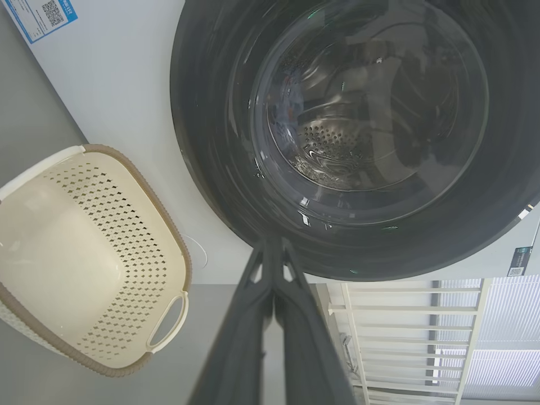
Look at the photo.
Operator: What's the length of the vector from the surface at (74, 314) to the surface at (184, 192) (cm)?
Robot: 24.3 cm.
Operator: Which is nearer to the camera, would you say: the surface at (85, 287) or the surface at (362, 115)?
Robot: The surface at (362, 115).
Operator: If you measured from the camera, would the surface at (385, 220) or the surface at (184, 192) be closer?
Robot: The surface at (385, 220).
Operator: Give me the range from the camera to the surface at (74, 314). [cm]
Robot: 41.5 cm.
